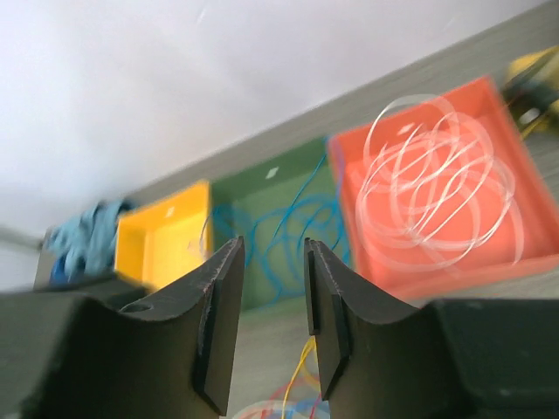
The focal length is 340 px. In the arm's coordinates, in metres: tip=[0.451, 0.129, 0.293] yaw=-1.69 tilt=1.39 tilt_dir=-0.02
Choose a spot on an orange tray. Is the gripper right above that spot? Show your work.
Orange tray: pixel (534, 207)
Going straight down, the gripper lands at: (400, 332)
Error right in the picture ≈ 0.150 m
Error up in the picture ≈ 0.105 m
Picture right, in the arm's axes = (cos(yaw), sin(yaw)) = (cos(-1.69), sin(-1.69)) = (-0.119, -0.993)
Picture up, in the arm's axes = (-sin(yaw), cos(yaw)) = (0.993, -0.119)
Move = error right · picture right + error up · picture up = 0.150 · (-0.119, -0.993) + 0.105 · (0.993, -0.119) = (0.086, -0.161) m
Goal = tip + move = (0.451, 0.129) + (0.086, -0.161) = (0.537, -0.032) m
Distance to move = √(0.086² + (-0.161)²) = 0.183 m
Lined up (within 0.02 m)? 0.183 ≥ 0.02, so no
